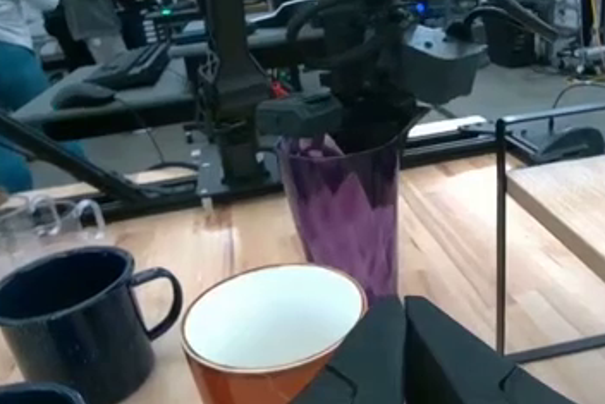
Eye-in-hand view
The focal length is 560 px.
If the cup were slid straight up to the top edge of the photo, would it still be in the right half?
no

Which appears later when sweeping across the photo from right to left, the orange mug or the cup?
the cup

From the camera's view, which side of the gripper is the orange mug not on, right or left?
right

